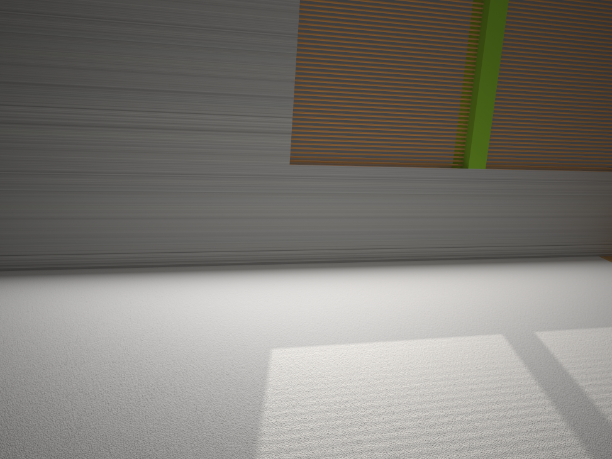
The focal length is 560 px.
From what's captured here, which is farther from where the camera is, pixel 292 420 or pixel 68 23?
pixel 68 23

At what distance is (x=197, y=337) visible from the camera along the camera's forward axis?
2.67 meters

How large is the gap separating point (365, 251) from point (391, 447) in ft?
6.25

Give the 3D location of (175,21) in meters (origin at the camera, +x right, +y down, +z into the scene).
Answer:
(-0.74, -1.18, 3.08)

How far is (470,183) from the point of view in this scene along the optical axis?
152 inches

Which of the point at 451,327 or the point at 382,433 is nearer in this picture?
the point at 382,433

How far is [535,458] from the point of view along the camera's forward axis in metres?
2.01

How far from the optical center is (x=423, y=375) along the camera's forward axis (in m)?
2.48

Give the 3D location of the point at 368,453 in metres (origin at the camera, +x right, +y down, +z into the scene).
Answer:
(0.21, 0.76, 1.97)

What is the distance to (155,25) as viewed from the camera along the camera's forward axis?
3.06 m

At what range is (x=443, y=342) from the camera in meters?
2.79

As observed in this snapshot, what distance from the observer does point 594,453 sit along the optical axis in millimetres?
2064

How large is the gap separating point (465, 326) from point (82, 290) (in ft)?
6.82

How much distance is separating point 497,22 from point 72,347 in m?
3.15

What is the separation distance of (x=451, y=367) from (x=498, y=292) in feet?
3.52

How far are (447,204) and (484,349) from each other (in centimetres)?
135

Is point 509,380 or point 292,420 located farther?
point 509,380

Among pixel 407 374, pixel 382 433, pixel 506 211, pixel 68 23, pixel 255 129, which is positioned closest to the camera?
pixel 382 433

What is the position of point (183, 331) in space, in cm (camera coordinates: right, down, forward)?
(-59, 49, 271)

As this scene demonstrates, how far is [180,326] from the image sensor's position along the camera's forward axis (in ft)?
9.06

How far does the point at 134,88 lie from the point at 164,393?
176cm

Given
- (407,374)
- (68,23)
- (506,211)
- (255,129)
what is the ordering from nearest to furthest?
1. (407,374)
2. (68,23)
3. (255,129)
4. (506,211)

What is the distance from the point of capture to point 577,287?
3.66m
